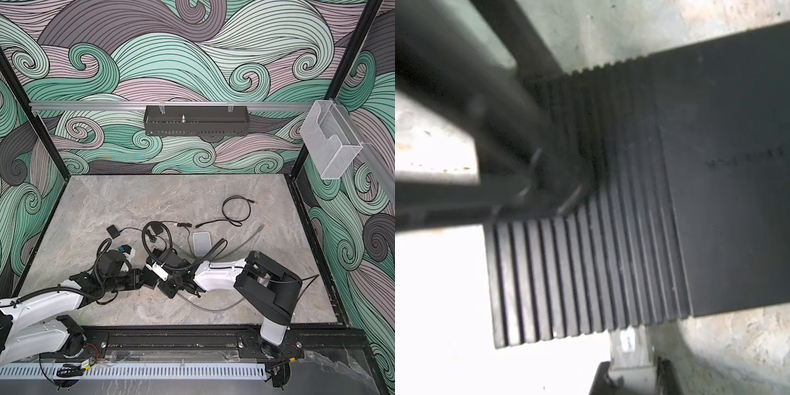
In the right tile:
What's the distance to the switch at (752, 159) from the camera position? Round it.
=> I'd estimate 8 centimetres.
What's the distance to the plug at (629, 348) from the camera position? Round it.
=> I'd estimate 8 centimetres.
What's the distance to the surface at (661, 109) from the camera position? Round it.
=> I'd estimate 8 centimetres.
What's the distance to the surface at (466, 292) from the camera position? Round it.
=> I'd estimate 12 centimetres.
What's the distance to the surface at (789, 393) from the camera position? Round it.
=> I'd estimate 8 centimetres.
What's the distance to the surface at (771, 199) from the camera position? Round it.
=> I'd estimate 7 centimetres.
